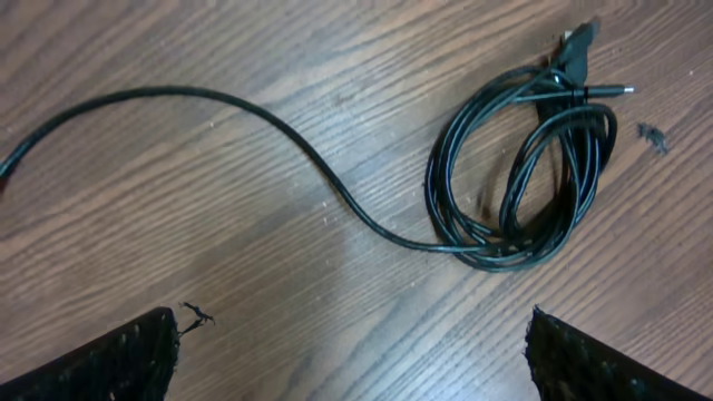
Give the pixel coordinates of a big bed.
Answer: big bed not visible
